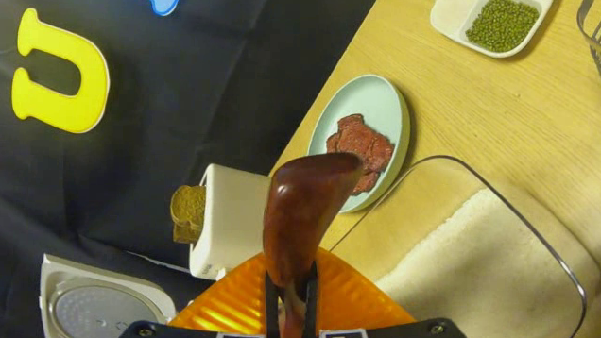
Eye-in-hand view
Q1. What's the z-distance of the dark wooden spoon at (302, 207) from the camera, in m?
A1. around 0.091 m

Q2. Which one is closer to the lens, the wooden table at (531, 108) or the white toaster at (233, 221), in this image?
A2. the wooden table

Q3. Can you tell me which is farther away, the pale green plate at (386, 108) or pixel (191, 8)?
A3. pixel (191, 8)

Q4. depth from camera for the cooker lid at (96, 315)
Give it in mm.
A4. around 351 mm

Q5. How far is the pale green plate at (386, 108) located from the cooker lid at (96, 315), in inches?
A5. around 22.5 in

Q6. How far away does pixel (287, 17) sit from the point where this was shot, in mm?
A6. around 506 mm

